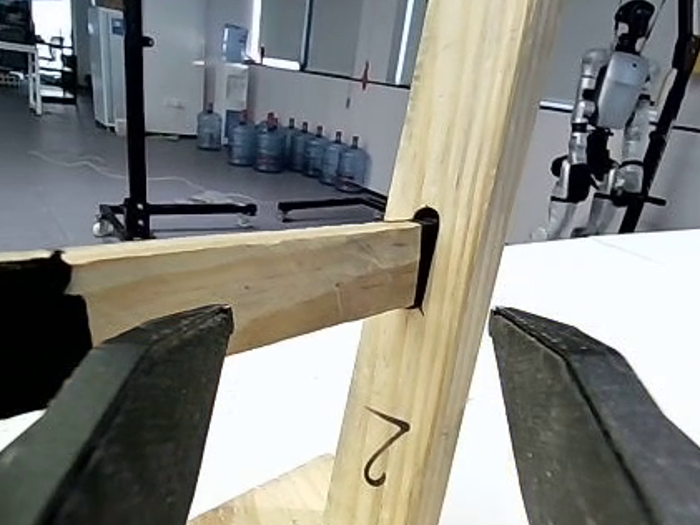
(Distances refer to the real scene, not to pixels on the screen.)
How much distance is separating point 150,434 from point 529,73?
0.409ft

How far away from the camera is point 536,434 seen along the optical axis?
0.251ft

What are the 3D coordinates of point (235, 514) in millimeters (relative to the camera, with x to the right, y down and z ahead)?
(-41, 90, 180)

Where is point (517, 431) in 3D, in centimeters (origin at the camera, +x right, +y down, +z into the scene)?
(2.9, 2.9, 8.5)

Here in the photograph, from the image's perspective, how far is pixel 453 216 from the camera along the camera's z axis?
14.3 centimetres

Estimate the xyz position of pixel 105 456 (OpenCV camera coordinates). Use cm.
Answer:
(-2.7, 2.2, 5.7)

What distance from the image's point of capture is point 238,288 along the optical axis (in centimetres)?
10.6

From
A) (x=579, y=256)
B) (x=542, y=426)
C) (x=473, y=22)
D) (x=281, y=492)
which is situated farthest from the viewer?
(x=579, y=256)

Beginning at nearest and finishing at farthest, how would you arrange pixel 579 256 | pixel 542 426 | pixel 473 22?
pixel 542 426 < pixel 473 22 < pixel 579 256

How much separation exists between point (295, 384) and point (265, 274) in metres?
0.21

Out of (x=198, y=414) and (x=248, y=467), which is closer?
(x=198, y=414)

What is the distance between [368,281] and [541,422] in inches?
2.53

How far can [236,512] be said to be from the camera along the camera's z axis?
0.18 m

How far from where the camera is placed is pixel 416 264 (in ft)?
0.47

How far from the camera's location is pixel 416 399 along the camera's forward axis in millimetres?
149

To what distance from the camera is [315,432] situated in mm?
265

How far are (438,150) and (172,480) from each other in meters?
0.11

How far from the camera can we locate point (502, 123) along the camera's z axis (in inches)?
5.27

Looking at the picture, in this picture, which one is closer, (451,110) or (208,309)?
(208,309)

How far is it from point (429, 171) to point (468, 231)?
0.87 inches

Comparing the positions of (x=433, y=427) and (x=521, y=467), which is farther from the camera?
(x=433, y=427)

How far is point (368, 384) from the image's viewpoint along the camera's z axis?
6.36 inches
